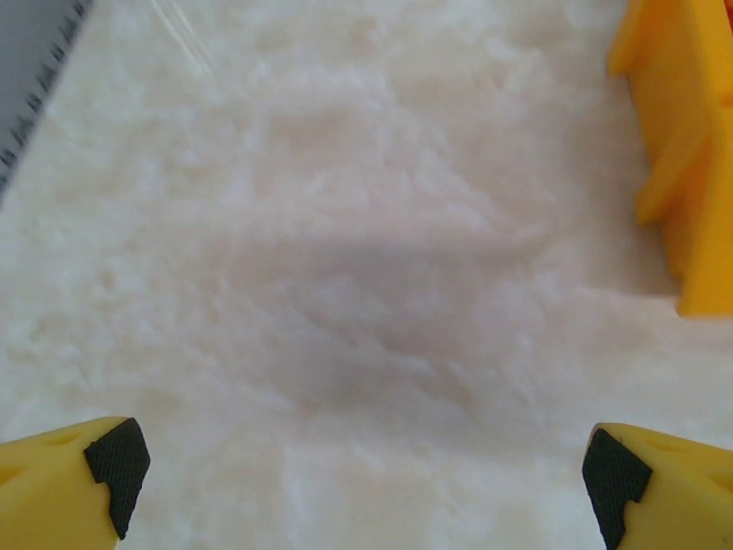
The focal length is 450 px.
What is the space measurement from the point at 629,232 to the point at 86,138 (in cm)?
34.7

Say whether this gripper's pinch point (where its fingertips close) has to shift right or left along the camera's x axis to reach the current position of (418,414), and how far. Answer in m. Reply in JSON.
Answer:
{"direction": "right", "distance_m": 0.026}

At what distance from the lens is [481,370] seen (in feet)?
0.660

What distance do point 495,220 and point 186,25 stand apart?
284 millimetres

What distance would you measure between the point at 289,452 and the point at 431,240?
0.123 m

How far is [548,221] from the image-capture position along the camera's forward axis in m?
0.221

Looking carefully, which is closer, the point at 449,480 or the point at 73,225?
the point at 449,480

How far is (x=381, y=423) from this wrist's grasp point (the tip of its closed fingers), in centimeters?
11.3

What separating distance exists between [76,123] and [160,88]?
69 millimetres

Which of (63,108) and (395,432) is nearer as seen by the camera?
(395,432)

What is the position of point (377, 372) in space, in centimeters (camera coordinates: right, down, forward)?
(0.9, 4.4, 21.1)

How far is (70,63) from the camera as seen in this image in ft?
1.166

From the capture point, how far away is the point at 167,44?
338 millimetres

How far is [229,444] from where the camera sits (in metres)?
0.213

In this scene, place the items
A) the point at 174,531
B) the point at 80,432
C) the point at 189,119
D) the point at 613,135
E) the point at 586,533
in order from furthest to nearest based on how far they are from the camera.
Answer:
1. the point at 189,119
2. the point at 613,135
3. the point at 174,531
4. the point at 586,533
5. the point at 80,432

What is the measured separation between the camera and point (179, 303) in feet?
0.815

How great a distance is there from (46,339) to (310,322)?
160 mm

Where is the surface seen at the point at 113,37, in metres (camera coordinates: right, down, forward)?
(-0.196, -0.193, 0.357)

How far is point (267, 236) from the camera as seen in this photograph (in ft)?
0.829

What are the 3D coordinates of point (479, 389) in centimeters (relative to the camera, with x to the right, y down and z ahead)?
(5.3, 4.9, 19.9)

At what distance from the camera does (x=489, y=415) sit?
19.4 cm

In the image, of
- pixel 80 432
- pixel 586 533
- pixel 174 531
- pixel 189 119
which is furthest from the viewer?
pixel 189 119

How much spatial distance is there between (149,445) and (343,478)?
100mm

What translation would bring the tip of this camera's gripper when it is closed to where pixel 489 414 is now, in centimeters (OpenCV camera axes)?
(5.6, 2.4, 10.0)

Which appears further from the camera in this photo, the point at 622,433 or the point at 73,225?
the point at 73,225

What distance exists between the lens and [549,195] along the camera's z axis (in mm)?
226

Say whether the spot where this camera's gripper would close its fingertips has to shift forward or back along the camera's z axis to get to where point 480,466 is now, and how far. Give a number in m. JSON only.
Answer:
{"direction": "forward", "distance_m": 0.093}
